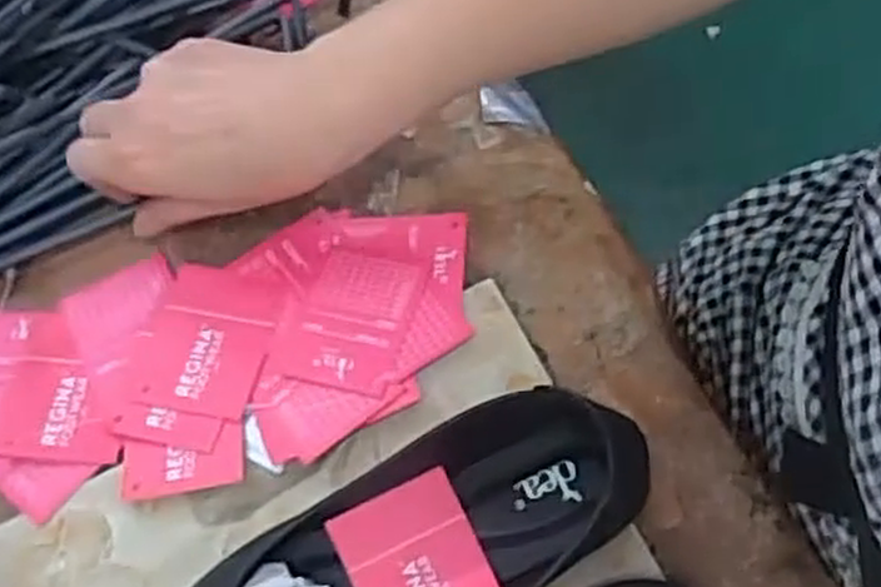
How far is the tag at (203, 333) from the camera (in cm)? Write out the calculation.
Edges: (227, 269), (173, 410)
Actual size ≈ 7.1 cm
Size in the image = √((227 - 173)² + (410 - 269)²) = 151 px
Focal length ≈ 970 px
Distance = focal length · actual size / size in the image = 970 · 7.1 / 151 = 45.6 cm
